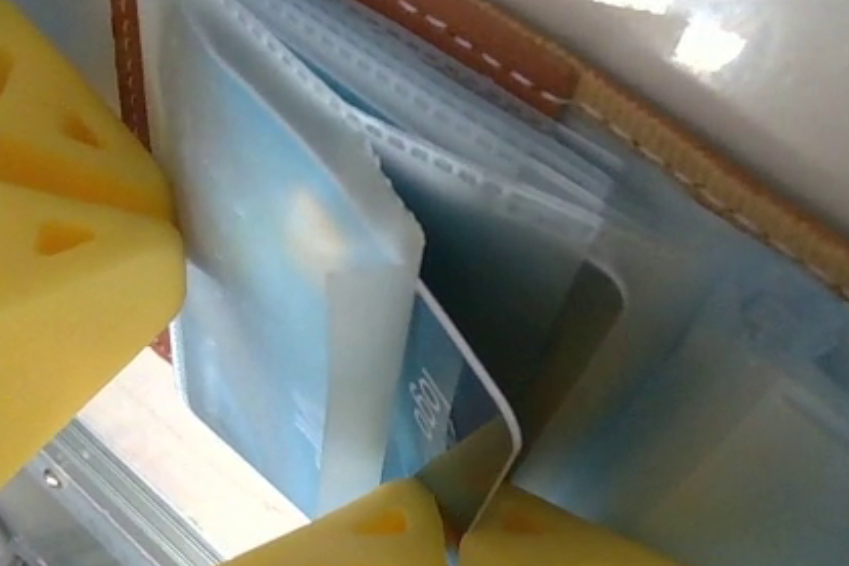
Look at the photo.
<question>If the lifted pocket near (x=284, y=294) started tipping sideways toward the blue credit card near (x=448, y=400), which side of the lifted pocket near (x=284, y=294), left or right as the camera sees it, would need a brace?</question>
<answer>right</answer>
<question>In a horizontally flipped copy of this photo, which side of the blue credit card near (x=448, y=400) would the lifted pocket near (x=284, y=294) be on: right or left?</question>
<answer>right</answer>
